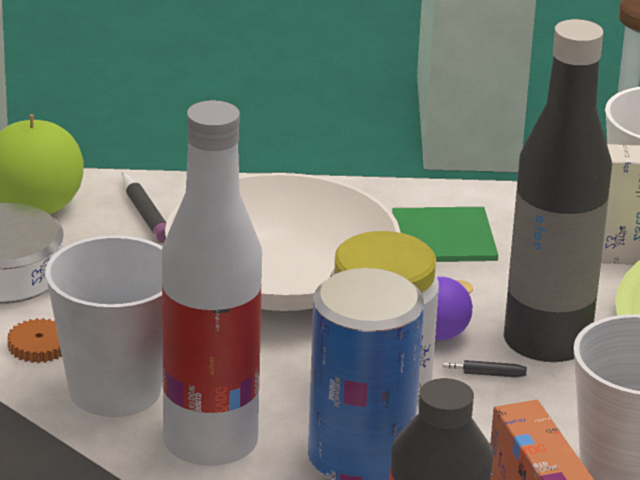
Along the camera's viewing axis, the spot at (342, 412) is 4.4 ft out.
As the crow flies, the spot at (362, 173) to the bottle at (211, 301) is 7.5 ft.
The scene depth at the spot at (236, 387) is 4.5 ft.
The distance from the camera to the can at (362, 371) is 4.3 ft.
For the spot at (403, 323) versus the spot at (285, 249), the deeper object is the spot at (285, 249).
Of the gear at (34, 341) and the spot at (131, 13), the one in front from the camera's view is the gear at (34, 341).
The picture puts the bottle at (211, 301) at a depth of 4.3 ft.
The picture puts the spot at (420, 117) at a depth of 12.3 ft.
